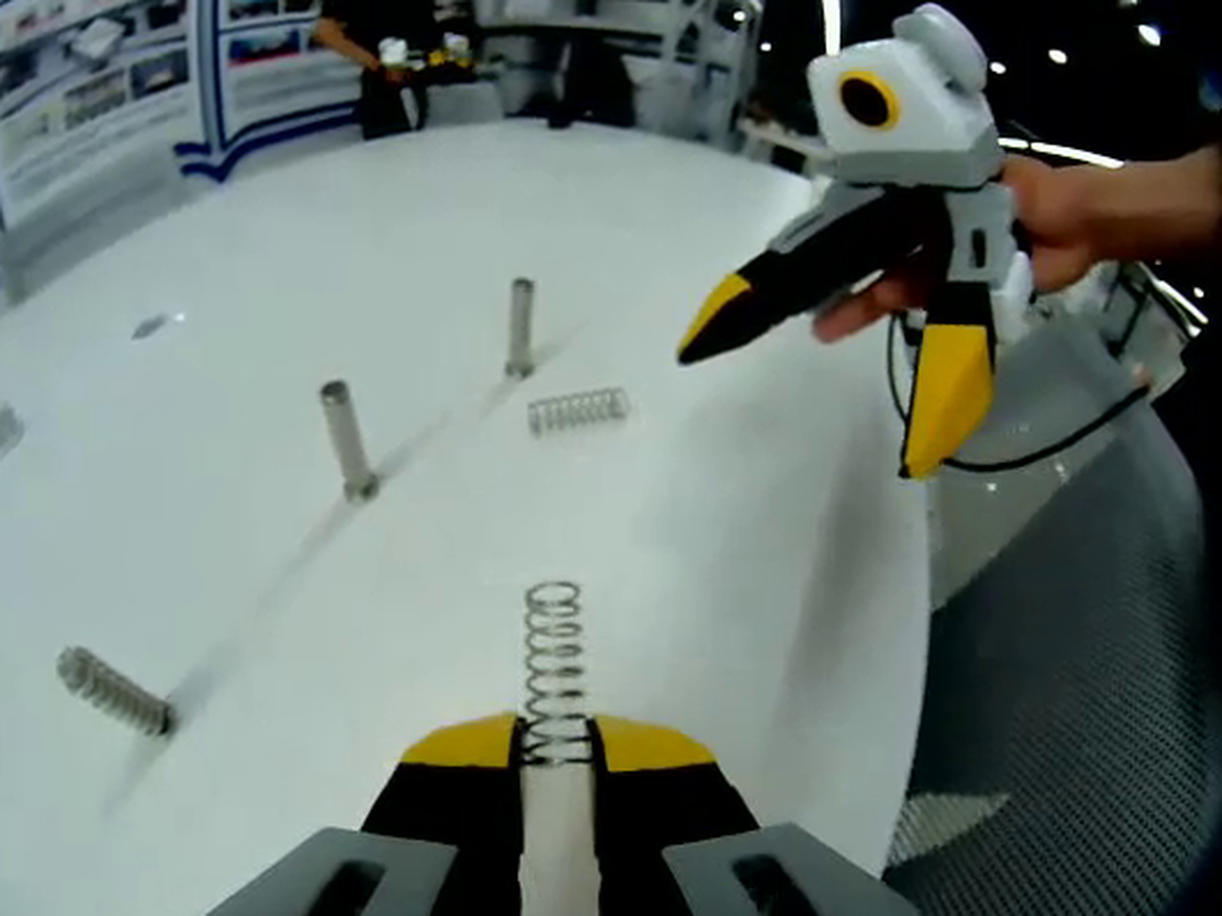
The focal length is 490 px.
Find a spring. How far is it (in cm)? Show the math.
Position in the image: (606, 406)
Edge pixels: (530, 419), (627, 400)
Apparent size = √((627 - 530)² + (419 - 400)²) = 99 px
Physical size ≈ 5.4 cm
Distance from the camera = focal length × physical size / apparent size = 490 × 5.4 / 99 = 26.7 cm
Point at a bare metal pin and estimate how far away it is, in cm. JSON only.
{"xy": [360, 482], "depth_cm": 20.3}
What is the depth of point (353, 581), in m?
0.183
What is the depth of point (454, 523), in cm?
20.6
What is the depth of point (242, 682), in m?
0.148
